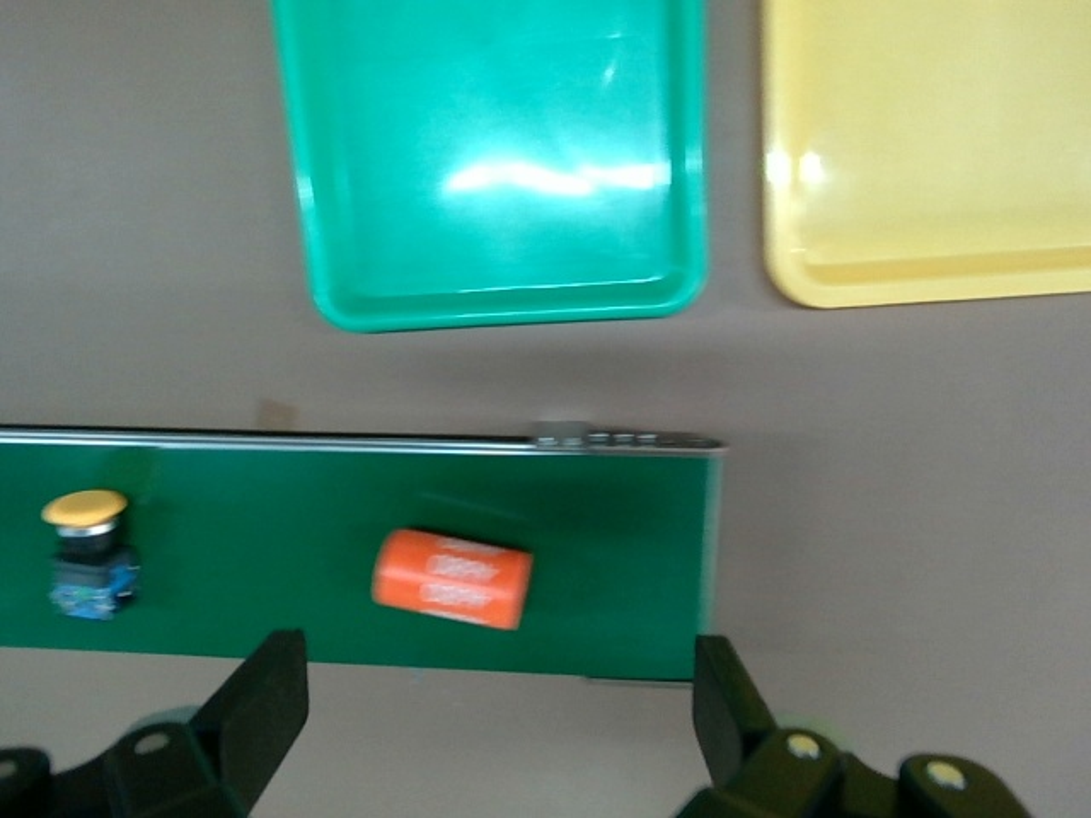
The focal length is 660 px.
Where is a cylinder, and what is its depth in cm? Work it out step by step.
Position in the image: (454, 578)
Edges: (377, 563), (526, 593)
Size in pixels = sqrt((526 - 377)**2 + (593 - 563)**2) = 152 px
Real size ~ 9.0 cm
Distance from the camera = focal length * real size / size in pixels = 660 * 9.0 / 152 = 39.1 cm
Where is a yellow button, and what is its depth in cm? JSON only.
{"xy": [89, 549], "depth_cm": 40.8}
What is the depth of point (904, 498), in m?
0.45
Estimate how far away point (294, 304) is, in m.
0.45
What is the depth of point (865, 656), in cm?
47.9
